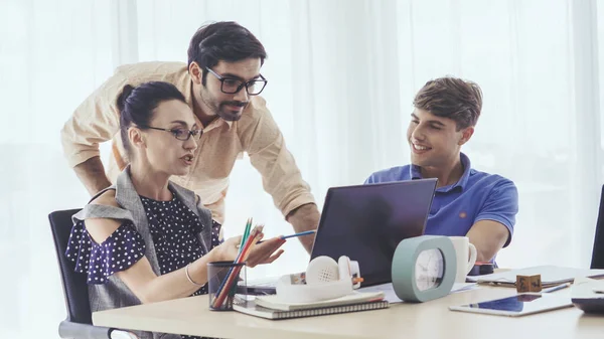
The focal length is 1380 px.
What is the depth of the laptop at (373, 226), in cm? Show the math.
Opposite edges: (316, 232), (424, 232)
Physical size across the line of sight ≈ 25.4 cm
Size in pixels = 424 - 316 = 108 px
Distance from the camera = focal length × physical size / size in pixels = 1380 × 25.4 / 108 = 324.6 cm
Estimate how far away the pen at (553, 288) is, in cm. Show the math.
Opposite edges: (541, 292), (570, 284)
Physical size across the line of sight ≈ 7.2 cm
Size in pixels = √((570 - 541)² + (292 - 284)²) = 30 px
Distance from the camera = focal length × physical size / size in pixels = 1380 × 7.2 / 30 = 331.2 cm
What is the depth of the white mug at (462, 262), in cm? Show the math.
Opposite edges: (456, 236), (463, 282)
Physical size across the line of sight ≈ 11.6 cm
Size in pixels = √((463 - 456)² + (282 - 236)²) = 47 px
Distance from the camera = focal length × physical size / size in pixels = 1380 × 11.6 / 47 = 340.6 cm
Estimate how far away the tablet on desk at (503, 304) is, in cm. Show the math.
Opposite edges: (451, 310), (565, 296)
Physical size across the line of sight ≈ 25.1 cm
Size in pixels = √((565 - 451)² + (310 - 296)²) = 115 px
Distance from the camera = focal length × physical size / size in pixels = 1380 × 25.1 / 115 = 301.2 cm
